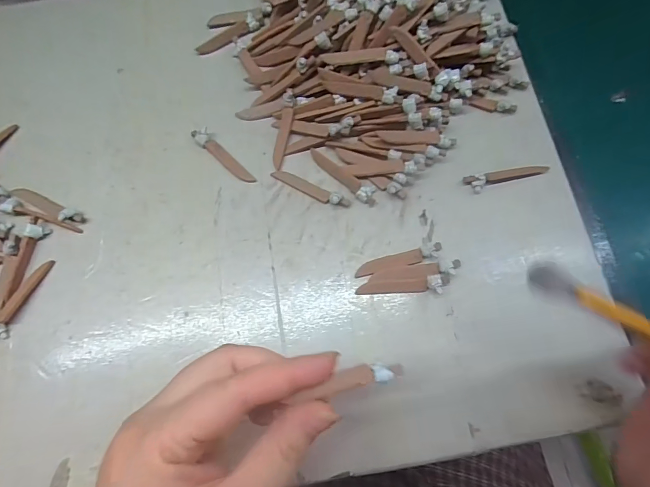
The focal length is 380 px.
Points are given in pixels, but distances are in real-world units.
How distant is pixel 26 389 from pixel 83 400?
0.121ft

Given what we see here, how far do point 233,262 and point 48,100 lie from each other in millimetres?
199

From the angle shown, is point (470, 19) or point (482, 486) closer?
point (470, 19)

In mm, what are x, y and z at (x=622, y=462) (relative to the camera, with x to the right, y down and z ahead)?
(157, 115, 198)

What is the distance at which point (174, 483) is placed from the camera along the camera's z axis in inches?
5.24

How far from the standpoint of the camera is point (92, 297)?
0.245 meters

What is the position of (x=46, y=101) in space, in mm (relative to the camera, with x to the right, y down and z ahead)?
(-215, -110, 290)

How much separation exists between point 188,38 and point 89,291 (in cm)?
20.9

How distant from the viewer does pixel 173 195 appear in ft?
0.873

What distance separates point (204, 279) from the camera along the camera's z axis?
0.822ft

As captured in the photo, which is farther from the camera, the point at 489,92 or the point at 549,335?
the point at 489,92

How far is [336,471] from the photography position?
8.52 inches

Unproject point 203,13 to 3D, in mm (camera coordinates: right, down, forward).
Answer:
(-100, -188, 309)

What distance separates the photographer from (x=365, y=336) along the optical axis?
0.238m

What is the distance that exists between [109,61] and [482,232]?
31.3 cm

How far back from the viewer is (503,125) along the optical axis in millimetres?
279

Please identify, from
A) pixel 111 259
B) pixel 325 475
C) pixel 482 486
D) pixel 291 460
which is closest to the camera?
pixel 291 460

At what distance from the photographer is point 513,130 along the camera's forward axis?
27.8cm

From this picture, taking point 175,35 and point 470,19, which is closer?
point 470,19

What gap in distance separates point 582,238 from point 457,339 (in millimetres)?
111

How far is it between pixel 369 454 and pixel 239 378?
0.371ft

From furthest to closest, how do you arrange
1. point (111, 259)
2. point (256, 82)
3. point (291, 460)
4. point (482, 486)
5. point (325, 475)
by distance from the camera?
point (482, 486) → point (256, 82) → point (111, 259) → point (325, 475) → point (291, 460)

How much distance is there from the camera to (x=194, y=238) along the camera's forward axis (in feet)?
0.847
